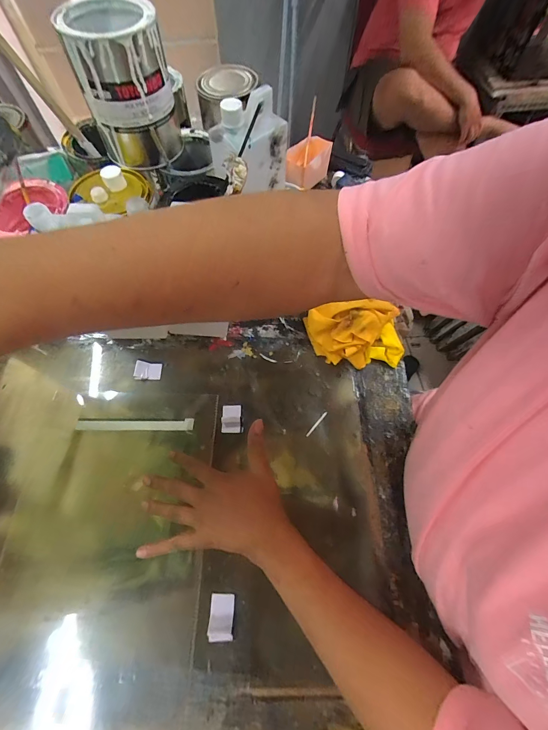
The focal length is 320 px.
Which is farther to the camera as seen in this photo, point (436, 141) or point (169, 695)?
point (436, 141)

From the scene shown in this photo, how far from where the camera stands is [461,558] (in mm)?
277

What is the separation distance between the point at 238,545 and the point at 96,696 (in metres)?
0.206

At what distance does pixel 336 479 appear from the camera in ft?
1.786

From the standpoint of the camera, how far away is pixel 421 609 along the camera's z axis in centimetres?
36.8

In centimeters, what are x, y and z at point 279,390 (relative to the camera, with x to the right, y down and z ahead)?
(0.9, 3.9, 48.1)

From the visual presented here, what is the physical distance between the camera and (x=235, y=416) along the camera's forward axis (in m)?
0.454

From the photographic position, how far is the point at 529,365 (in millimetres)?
223

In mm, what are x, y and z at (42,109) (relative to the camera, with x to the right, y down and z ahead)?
(-1151, -1273, 1573)

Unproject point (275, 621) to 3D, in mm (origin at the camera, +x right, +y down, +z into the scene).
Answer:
(2, 290, 358)

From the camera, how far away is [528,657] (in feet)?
0.648

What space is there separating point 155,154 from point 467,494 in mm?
554

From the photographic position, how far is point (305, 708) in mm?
332

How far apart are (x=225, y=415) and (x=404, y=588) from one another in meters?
0.307

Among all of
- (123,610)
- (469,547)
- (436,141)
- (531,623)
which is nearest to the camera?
(531,623)

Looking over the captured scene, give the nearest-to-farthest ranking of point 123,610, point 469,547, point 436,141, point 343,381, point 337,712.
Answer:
point 469,547, point 337,712, point 123,610, point 343,381, point 436,141

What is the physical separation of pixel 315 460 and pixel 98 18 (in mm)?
663

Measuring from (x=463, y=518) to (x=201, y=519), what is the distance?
27.0 cm

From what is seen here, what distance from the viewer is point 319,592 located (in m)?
0.321

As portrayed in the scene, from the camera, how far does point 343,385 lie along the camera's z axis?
48.9cm

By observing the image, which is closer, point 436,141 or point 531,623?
point 531,623

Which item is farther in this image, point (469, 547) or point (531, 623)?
point (469, 547)

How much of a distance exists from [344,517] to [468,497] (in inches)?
13.01
